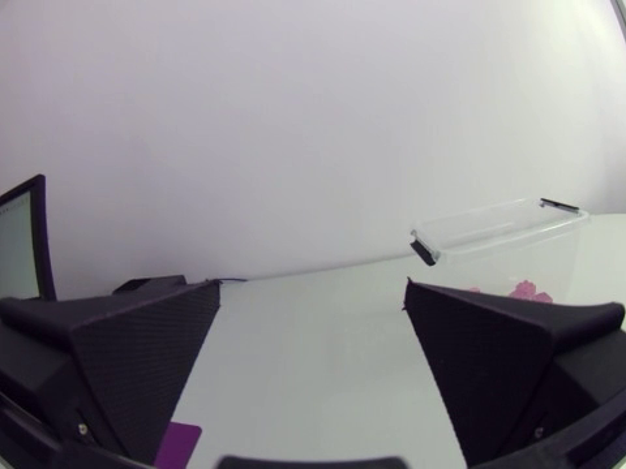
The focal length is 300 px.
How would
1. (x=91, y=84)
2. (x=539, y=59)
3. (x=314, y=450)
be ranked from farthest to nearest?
1. (x=91, y=84)
2. (x=539, y=59)
3. (x=314, y=450)

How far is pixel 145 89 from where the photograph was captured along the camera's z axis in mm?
742

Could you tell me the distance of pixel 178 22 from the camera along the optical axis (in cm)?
67.5

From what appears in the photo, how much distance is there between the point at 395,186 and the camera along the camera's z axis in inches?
30.71

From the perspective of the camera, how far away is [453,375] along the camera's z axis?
7.2 centimetres

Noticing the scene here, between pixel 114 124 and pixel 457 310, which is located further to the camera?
pixel 114 124

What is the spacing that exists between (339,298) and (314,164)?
1.177 feet

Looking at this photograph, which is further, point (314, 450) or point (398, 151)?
point (398, 151)

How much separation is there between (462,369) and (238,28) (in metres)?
0.912

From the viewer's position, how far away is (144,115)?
30.13 inches

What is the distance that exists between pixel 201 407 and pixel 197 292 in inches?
15.86

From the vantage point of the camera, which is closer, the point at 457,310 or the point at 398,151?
the point at 457,310

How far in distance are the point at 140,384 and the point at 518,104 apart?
100.7cm

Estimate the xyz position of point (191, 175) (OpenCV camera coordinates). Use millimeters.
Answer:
(-361, -171, 810)

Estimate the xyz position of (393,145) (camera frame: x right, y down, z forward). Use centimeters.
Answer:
(21.7, -23.8, 74.9)

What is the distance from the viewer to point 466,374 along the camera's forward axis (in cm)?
6.6

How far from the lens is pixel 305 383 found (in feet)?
1.346

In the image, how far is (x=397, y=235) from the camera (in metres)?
0.817

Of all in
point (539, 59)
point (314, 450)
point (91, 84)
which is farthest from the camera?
point (91, 84)

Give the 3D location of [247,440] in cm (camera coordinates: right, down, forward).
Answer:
(-8.4, 27.0, 30.9)

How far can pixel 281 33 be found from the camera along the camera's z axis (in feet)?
2.228

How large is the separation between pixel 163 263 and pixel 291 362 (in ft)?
2.107

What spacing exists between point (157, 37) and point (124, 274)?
83.6 cm
